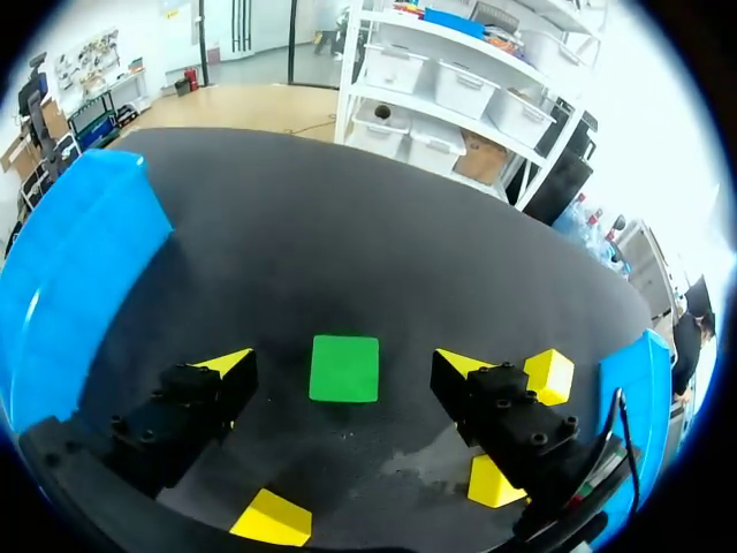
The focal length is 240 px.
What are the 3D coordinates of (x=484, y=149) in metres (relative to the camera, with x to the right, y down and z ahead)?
(0.719, -0.664, 1.092)

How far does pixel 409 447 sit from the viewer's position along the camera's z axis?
100mm

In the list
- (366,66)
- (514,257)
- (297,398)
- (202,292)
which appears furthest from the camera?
(366,66)

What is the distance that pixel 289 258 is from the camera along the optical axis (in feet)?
0.503

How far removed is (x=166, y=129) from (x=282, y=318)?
38.0 cm

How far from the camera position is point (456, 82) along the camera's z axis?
0.761m

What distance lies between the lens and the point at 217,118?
68.40 inches

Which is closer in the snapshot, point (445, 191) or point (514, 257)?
point (514, 257)

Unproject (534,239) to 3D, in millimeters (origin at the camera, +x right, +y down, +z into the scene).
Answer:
(189, -31, 203)

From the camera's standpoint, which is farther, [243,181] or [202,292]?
[243,181]

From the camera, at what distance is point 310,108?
187.9 centimetres

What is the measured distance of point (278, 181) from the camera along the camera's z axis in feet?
0.635

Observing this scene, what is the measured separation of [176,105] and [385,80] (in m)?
3.097

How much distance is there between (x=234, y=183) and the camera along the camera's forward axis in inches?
7.37

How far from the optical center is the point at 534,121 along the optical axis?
2.432 feet

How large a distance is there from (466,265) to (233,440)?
19.0 cm

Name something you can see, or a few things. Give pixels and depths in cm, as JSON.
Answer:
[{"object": "green cube", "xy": [343, 366], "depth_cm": 9.5}]

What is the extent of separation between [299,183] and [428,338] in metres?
0.156
